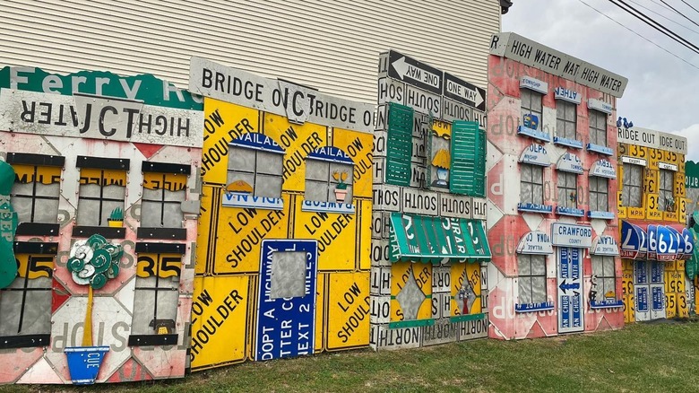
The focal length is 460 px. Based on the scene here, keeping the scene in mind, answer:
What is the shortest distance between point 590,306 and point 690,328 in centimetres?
419

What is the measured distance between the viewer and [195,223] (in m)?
7.68

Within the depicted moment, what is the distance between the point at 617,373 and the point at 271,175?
27.9 feet

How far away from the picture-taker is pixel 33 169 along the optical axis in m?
6.88

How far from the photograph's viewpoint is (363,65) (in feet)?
61.4

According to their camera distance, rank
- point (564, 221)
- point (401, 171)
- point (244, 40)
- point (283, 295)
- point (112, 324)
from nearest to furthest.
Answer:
point (112, 324), point (283, 295), point (401, 171), point (564, 221), point (244, 40)

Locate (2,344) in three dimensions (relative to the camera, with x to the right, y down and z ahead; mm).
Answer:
(-4852, 2060, 6449)

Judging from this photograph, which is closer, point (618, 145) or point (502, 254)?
point (502, 254)

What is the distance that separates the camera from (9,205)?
6676mm

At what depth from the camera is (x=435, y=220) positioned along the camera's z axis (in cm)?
1122

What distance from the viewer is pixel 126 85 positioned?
7.52 metres

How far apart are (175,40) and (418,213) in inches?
404

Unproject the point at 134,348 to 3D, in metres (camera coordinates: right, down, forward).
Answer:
(-3.31, 2.34, 7.12)

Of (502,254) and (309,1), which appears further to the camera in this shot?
(309,1)

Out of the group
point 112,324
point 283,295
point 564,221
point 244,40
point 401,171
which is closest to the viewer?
point 112,324

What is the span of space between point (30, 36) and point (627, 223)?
19373mm

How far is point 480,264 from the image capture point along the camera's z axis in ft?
39.8

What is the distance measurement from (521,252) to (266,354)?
7.20 metres

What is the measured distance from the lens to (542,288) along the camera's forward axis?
12789mm

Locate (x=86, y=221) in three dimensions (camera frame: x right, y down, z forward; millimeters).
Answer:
(-4045, 379, 7098)

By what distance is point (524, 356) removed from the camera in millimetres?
10578

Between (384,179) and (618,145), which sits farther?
(618,145)

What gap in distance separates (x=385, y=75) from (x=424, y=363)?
624 centimetres
